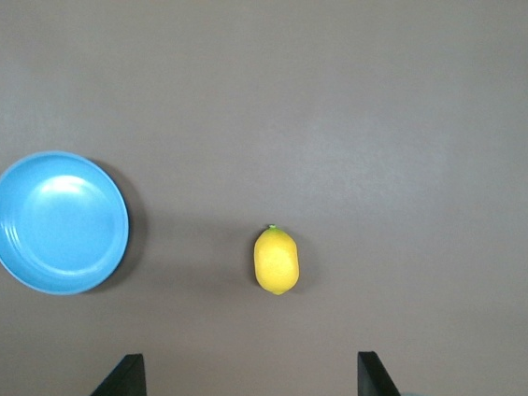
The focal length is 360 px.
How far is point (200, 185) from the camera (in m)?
0.513
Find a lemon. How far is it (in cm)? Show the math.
Position in the image: (275, 254)
Opposite edges: (276, 227), (276, 294)
Span in the image = 294 − 227 = 67 px
Real span ≈ 8.8 cm
Depth = focal length × real span ÷ span in the image = 360 × 8.8 ÷ 67 = 47.3 cm
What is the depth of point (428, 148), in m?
0.503
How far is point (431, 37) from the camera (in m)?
0.490
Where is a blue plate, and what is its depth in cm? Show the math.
Position in the image: (56, 210)
Opposite edges: (57, 151), (57, 293)
Span in the image = 293 − 151 = 142 px
Real span ≈ 19.7 cm
Depth = focal length × real span ÷ span in the image = 360 × 19.7 ÷ 142 = 49.9 cm
